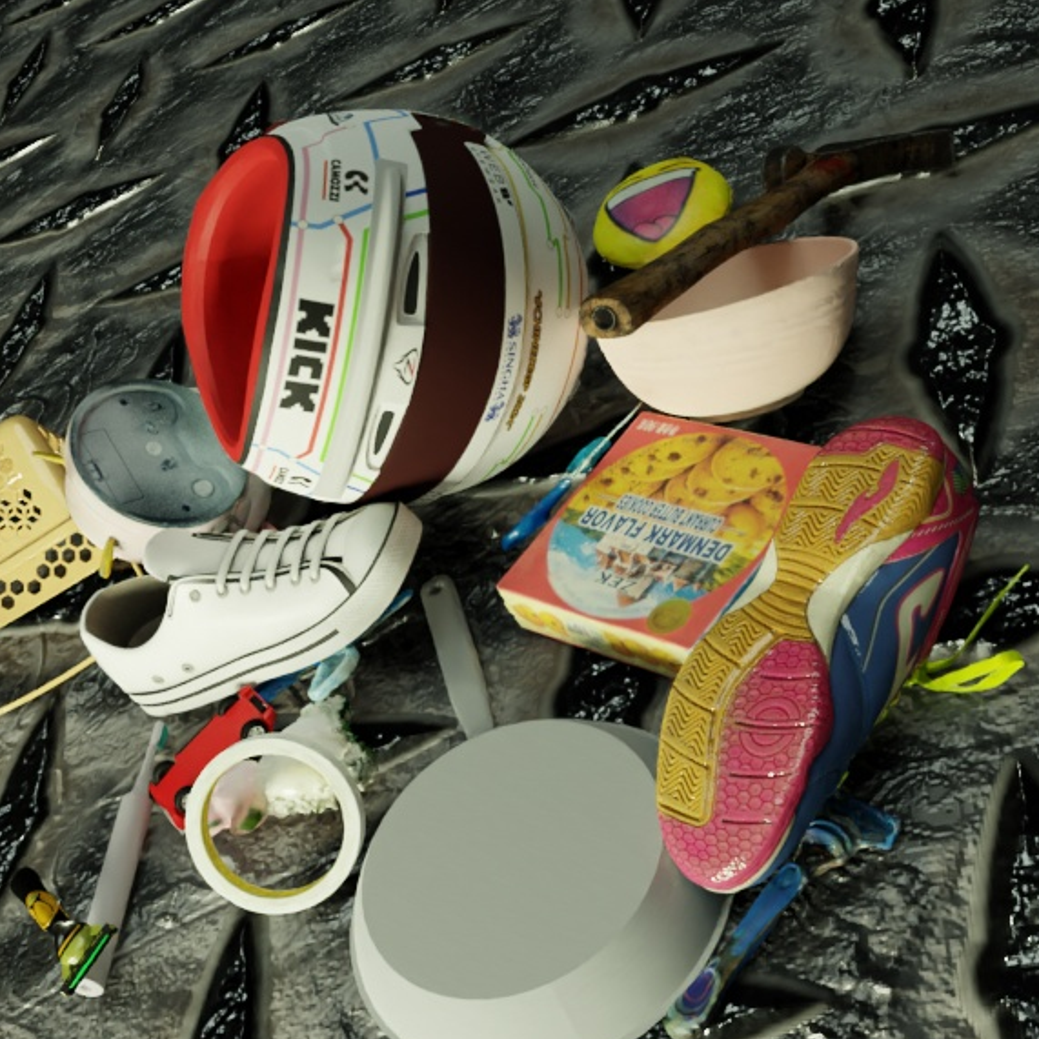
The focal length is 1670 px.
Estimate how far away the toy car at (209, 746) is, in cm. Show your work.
Edges: (264, 699), (164, 810)
Real span parallel to the image plane ~ 8.8 cm
Span in pixels = sqrt((264 - 164)**2 + (810 - 699)**2) = 149 px
Depth = focal length * real span / span in pixels = 1670 * 8.8 / 149 = 98.6 cm
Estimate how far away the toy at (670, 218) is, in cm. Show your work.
Edges: (594, 248), (716, 169)
Real span parallel to the image plane ~ 9.7 cm
Span in pixels = sqrt((716 - 594)**2 + (248 - 169)**2) = 145 px
Depth = focal length * real span / span in pixels = 1670 * 9.7 / 145 = 111.7 cm
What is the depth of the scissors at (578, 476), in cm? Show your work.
Edges: (638, 404), (505, 550)
Real span parallel to the image plane ~ 11.3 cm
Span in pixels = sqrt((638 - 505)**2 + (550 - 404)**2) = 197 px
Depth = focal length * real span / span in pixels = 1670 * 11.3 / 197 = 95.8 cm
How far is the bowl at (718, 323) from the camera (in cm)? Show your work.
Edges: (627, 389), (858, 244)
Real span parallel to the image plane ~ 15.5 cm
Span in pixels = sqrt((858 - 627)**2 + (389 - 244)**2) = 273 px
Depth = focal length * real span / span in pixels = 1670 * 15.5 / 273 = 94.8 cm
